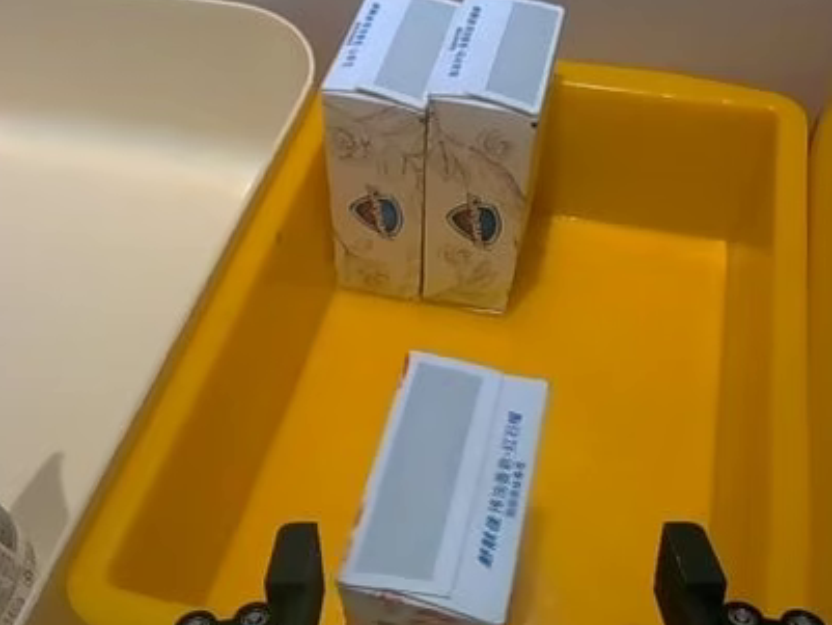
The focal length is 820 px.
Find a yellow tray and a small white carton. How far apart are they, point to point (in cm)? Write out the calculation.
Yellow tray: at (656, 312), depth ≈ 33.3 cm
Small white carton: at (426, 576), depth ≈ 16.6 cm
Difference in the image plane ≈ 11.4 cm
Depth difference = 33.3 − 16.6 = 16.7 cm
Total distance = √(difference in the image plane² + depth difference²) = √(11.4² + 16.7²) = 20.2 cm
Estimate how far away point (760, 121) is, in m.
0.301
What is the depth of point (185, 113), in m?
0.373
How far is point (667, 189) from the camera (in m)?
0.337
